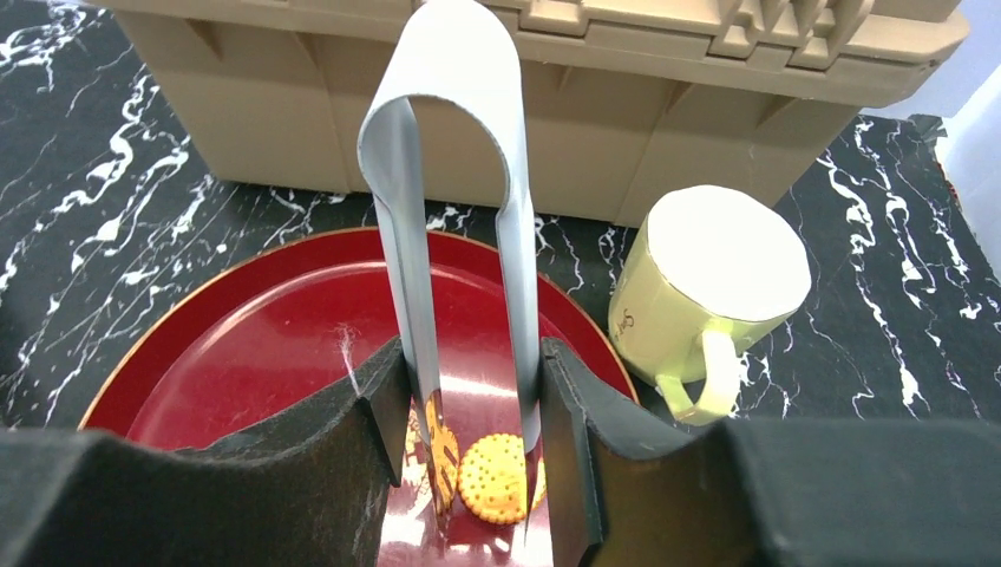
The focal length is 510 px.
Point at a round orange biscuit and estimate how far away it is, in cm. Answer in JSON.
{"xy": [491, 467], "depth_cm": 28.1}
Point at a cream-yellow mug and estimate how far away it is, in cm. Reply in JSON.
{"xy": [714, 280], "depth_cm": 24.4}
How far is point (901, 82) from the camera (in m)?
0.245
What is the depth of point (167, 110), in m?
0.424
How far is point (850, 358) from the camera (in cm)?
35.8
